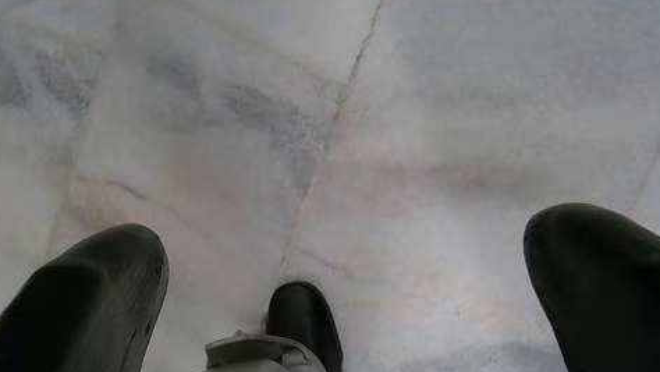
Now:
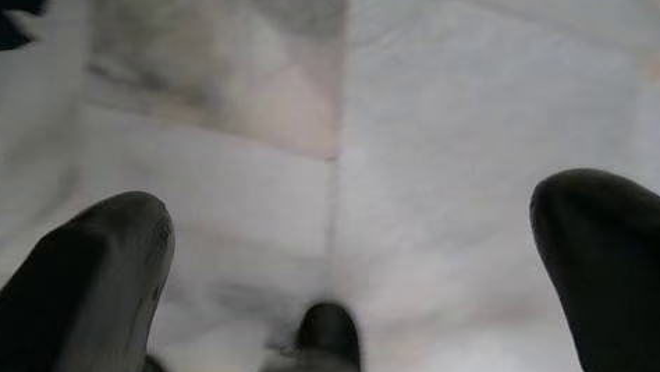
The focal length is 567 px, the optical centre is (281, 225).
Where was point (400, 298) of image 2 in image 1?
[407, 145]
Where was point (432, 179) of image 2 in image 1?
[477, 34]
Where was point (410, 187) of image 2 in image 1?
[452, 37]
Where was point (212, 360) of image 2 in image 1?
[205, 155]
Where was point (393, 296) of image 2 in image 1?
[401, 141]
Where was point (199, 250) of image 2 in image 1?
[224, 44]
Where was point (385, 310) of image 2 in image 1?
[388, 152]
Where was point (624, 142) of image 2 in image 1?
out of view
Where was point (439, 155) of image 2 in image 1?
[492, 12]
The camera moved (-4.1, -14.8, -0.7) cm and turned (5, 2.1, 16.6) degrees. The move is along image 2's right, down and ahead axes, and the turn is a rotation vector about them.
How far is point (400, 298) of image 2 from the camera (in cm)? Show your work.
Same point in image 1: (407, 145)
Lens distortion: small
Without the rotation = (407, 145) rotated by (-5, -2.1, -16.6) degrees = (364, 166)
Disparity in y = 166 - 298 = -132 px
Pixels from centre = 166 - 225 = -59 px
Depth = (focal length * move down - pixels from centre * move ahead) / disparity = (567 * (-14.8) - (-59) * (-0.7)) / (-132) = (-8391.6 - 41.3) / (-132) = -8432.9 / (-132) = 63.9 cm
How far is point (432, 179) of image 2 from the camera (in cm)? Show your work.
Same point in image 1: (477, 34)
Lens distortion: small
Without the rotation = (477, 34) rotated by (-5, -2.1, -16.6) degrees = (396, 46)
Disparity in y = 46 - 179 = -133 px
Pixels from centre = 46 - 225 = -179 px
Depth = (focal length * move down - pixels from centre * move ahead) / disparity = (567 * (-14.8) - (-179) * (-0.7)) / (-133) = (-8391.6 - 125.3) / (-133) = -8516.9 / (-133) = 64.0 cm
